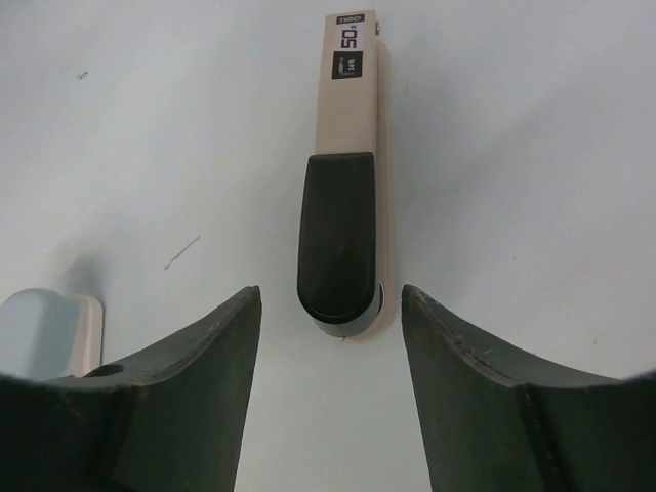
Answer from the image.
How far is the stapler @ (338, 226) from where the picture was taken? Tell me briefly. Answer: Estimated at 5.8 inches.
How far is pixel (501, 230) from where the picture was taken? Tell me briefly. Answer: Estimated at 7.3 inches.
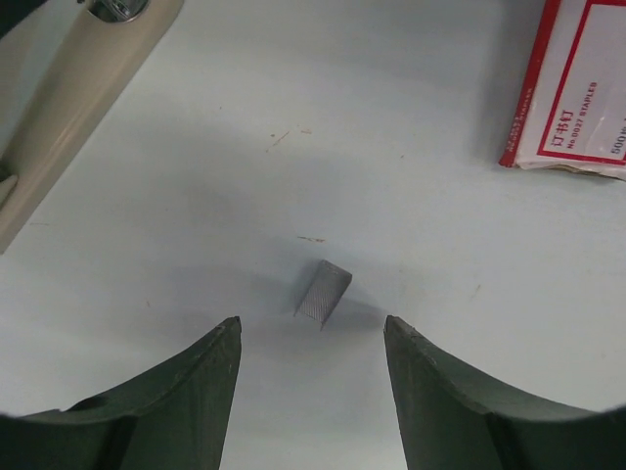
How far is the loose staple chunk @ (323, 291) from where the picture was taken? Tell me briefly. Answer: Estimated at 6.1 inches.
How far is the table @ (293, 98) from where the picture was taken? Tell me briefly. Answer: Estimated at 5.0 inches.
